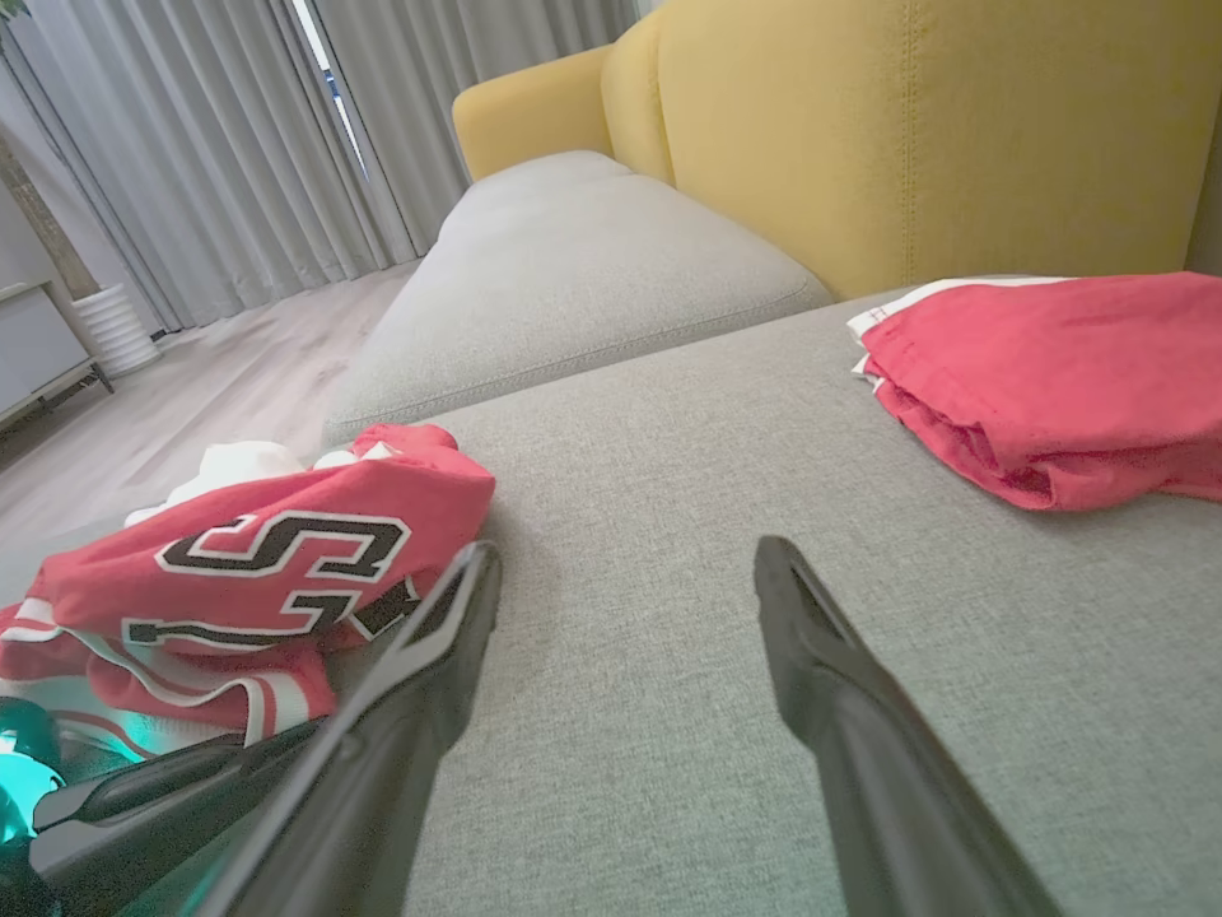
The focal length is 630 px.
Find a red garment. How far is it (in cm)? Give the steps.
Location: (167, 634)
Opposite edges: (27, 697), (483, 518)
Size in the image = sqrt((483 - 27)^2 + (697 - 518)^2) = 490 px
True size ≈ 16.1 cm
Distance from the camera = focal length * true size / size in the image = 630 * 16.1 / 490 = 20.7 cm
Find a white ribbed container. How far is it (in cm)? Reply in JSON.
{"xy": [127, 348], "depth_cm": 279.0}
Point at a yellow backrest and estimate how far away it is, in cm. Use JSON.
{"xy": [931, 138], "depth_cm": 49.6}
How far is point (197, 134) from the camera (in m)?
3.019
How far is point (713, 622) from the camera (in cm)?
21.3
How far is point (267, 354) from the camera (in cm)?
242.9
